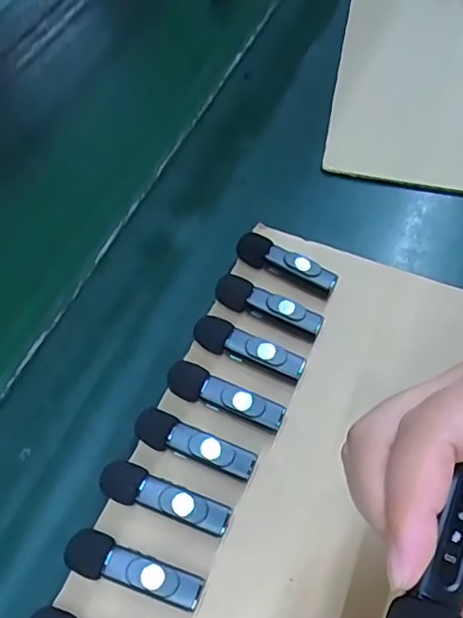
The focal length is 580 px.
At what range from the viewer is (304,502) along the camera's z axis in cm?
28.1

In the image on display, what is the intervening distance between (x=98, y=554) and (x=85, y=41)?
468 mm

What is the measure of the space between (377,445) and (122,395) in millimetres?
170

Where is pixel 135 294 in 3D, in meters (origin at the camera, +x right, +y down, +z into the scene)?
(-0.058, -0.009, 0.357)

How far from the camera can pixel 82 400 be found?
0.312 metres

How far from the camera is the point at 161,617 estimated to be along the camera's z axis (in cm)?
25.2

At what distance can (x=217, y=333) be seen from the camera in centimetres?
32.6

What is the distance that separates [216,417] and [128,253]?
5.28 inches

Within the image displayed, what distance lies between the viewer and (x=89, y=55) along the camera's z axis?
55.6cm

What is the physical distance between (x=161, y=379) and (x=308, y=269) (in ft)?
0.363

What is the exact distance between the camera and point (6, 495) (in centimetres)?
28.9

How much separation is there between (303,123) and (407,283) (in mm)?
154

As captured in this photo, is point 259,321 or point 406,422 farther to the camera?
point 259,321

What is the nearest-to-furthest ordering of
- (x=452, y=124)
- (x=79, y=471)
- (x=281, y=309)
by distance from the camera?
(x=79, y=471), (x=281, y=309), (x=452, y=124)

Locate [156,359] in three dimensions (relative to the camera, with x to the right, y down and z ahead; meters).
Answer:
(-0.042, 0.028, 0.322)

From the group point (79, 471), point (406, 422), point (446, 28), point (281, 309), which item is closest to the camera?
point (406, 422)

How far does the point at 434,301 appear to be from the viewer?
34.6 centimetres

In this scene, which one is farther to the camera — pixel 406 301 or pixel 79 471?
pixel 406 301

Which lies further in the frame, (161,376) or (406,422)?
(161,376)

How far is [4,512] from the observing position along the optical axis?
28.3 centimetres

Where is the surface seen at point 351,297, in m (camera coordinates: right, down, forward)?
(0.073, -0.007, 0.351)

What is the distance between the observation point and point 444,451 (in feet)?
0.507

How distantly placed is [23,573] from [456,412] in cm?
21.4
